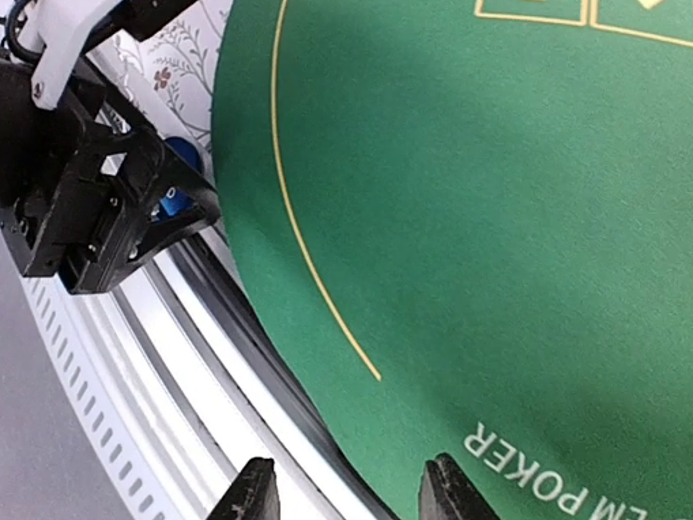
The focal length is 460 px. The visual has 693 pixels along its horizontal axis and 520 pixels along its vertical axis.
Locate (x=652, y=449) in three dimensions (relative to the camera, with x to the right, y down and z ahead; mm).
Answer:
(98, 62, 119)

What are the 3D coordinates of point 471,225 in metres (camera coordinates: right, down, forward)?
(0.042, -0.012, 0.153)

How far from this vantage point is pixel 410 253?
16.1 cm

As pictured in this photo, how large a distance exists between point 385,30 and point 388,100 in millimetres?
33

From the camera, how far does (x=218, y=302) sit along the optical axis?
0.662 ft

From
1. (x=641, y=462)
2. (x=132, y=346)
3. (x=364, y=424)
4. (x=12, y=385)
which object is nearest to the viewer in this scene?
(x=641, y=462)

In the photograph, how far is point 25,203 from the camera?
0.462ft

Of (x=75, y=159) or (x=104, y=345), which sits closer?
(x=75, y=159)

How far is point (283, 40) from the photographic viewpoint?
195 mm

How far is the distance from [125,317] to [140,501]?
0.101 meters

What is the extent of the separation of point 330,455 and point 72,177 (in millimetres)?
139

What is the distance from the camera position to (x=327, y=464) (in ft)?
0.558

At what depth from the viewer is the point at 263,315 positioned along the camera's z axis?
18.8 centimetres

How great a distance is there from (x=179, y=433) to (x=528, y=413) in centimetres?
15.6

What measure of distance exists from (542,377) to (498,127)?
86 millimetres

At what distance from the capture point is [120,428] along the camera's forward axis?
0.219 metres

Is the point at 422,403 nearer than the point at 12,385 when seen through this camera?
Yes

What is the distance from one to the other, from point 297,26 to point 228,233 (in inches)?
3.92

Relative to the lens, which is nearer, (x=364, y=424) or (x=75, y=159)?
(x=75, y=159)

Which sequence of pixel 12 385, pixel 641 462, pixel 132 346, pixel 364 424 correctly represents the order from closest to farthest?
pixel 641 462 < pixel 364 424 < pixel 132 346 < pixel 12 385

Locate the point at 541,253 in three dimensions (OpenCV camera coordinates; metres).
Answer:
(0.063, -0.002, 0.142)

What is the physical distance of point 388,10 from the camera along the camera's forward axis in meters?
0.174

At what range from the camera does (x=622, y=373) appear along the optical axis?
0.415 ft
